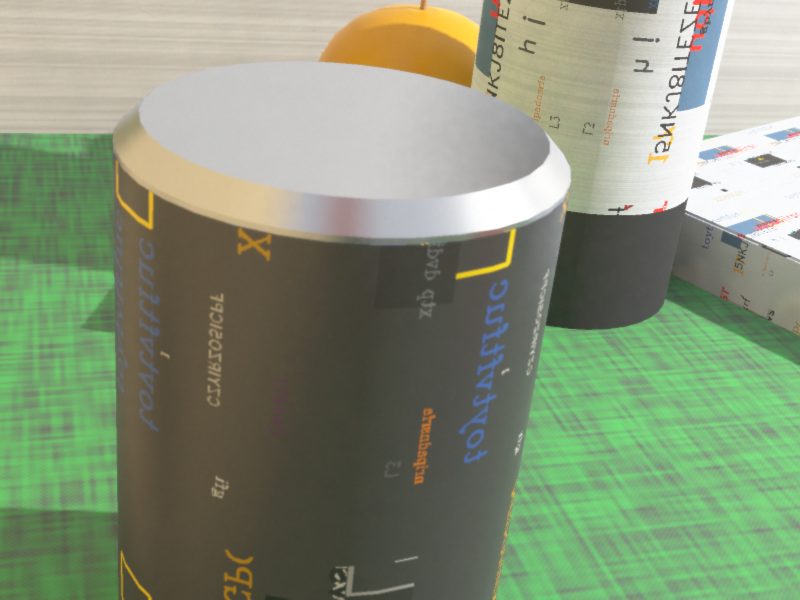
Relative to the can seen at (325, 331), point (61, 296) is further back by 0.191 m.
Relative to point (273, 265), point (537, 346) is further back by 0.031 m.
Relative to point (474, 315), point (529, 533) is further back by 0.104 m.
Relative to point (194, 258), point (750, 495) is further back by 0.133 m.
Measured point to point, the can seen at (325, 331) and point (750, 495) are 0.174 m apart.
